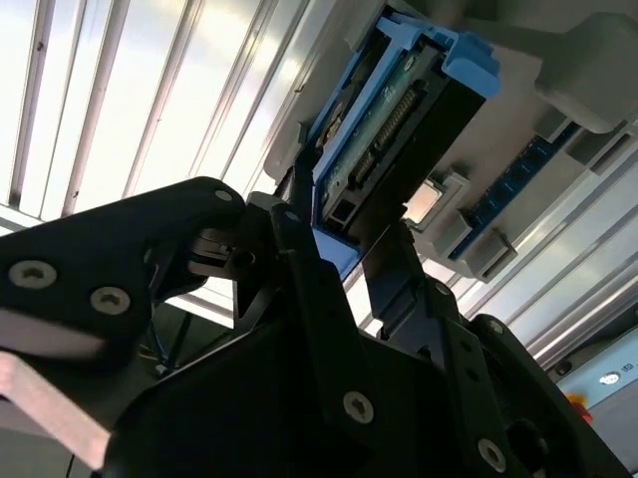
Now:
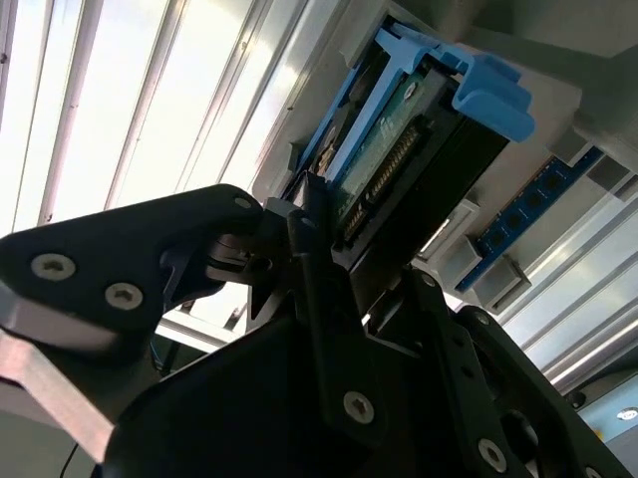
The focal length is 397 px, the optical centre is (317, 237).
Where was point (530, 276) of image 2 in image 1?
[518, 247]
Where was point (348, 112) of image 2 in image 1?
[353, 89]
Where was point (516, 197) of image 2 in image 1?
[504, 173]
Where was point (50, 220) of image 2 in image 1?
[76, 197]
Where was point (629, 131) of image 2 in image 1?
[576, 91]
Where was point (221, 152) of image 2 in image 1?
[235, 133]
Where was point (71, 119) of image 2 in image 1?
[99, 102]
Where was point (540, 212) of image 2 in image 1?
[524, 184]
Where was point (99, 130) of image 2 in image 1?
[124, 113]
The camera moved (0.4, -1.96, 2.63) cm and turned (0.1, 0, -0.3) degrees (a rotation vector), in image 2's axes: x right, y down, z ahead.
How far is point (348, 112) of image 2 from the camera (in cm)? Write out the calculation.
Match in image 1: (353, 89)
Lens distortion: small
Without the rotation = (353, 89) rotated by (-0.1, 0, 0.3) degrees = (354, 90)
Parallax in y = 90 - 112 = -22 px
Pixels from centre = 90 - 237 = -147 px
Depth = (focal length * move down - pixels from centre * move ahead) / parallax = (397 * (-1.96) - (-147) * 2.63) / (-22) = (-778.12 - (-386.61)) / (-22) = -391.51 / (-22) = 17.8 cm
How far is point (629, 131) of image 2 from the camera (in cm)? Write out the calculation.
Match in image 1: (576, 91)
Lens distortion: small
Without the rotation = (576, 91) rotated by (-0.1, 0, 0.3) degrees = (577, 93)
Parallax in x = 577 - 629 = -52 px
Pixels from centre = 577 - 317 = 260 px
Depth = (focal length * move right - pixels from centre * move ahead) / parallax = (397 * 0.4 - 260 * 2.63) / (-52) = (158.8 - 683.8) / (-52) = -525 / (-52) = 10.1 cm
